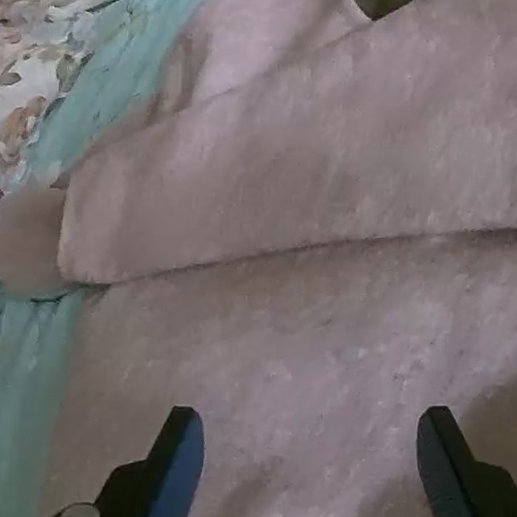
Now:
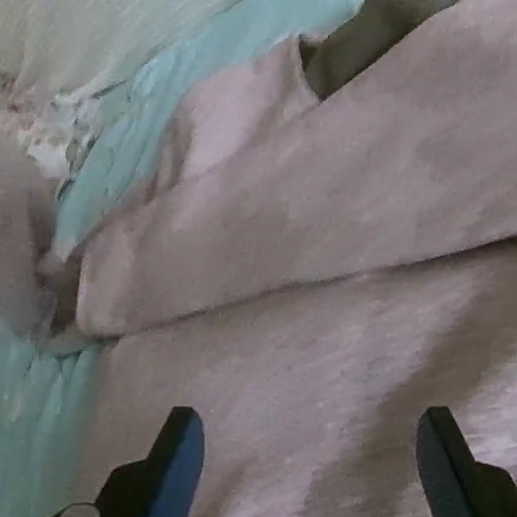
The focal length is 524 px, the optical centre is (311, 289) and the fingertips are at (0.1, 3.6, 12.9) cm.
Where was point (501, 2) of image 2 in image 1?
out of view
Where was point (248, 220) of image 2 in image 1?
[279, 157]
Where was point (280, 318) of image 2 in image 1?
[321, 282]
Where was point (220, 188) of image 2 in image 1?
[242, 115]
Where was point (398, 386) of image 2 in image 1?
[490, 389]
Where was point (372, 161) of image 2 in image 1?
[443, 101]
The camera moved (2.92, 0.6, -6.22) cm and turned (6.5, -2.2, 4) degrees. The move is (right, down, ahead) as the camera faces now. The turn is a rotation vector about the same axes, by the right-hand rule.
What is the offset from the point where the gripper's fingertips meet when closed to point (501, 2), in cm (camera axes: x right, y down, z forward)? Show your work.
In image 1: out of view, so can't triangulate
Depth by eye ≈ 26.0 cm
Right of the camera ≈ 11.2 cm
Down from the camera ≈ -16.9 cm
Offset = (right, down, depth) − fingertips = (11.2, -16.9, 26.0) − (0.1, 3.6, 12.9) = (11.1, -20.5, 13.1) cm
If I closed now, would that point be between the fingertips? no
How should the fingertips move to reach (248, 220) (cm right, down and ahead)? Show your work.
In image 1: (279, 157)
Lens distortion: small
Corrected for the turn = (279, 157) rotated by (-6.5, 2.2, -4) degrees = (293, 221)
Parallax in x = 293 − 248 = 45 px
Pixels from centre = 293 − 311 = -18 px
Depth = (focal length × move right − pixels from centre × move ahead) ÷ parallax = (524 × 2.92 − (-18) × (-6.22)) ÷ 45 = (1530.08 − 111.96) ÷ 45 = 1418.12 ÷ 45 = 31.5 cm
Right of the camera = (x − centre x) × depth ÷ focal length = (248 − 311) × 31.5 ÷ 524 = -3.8 cm
Down from the camera = (y − centre y) × depth ÷ focal length = (220 − 289) × 31.5 ÷ 524 = -4.1 cm
Offset = (right, down, depth) − fingertips = (-3.8, -4.1, 31.5) − (0.1, 3.6, 12.9) = (-3.9, -7.7, 18.6) cm
If I closed now, would that point be between the fingertips? no
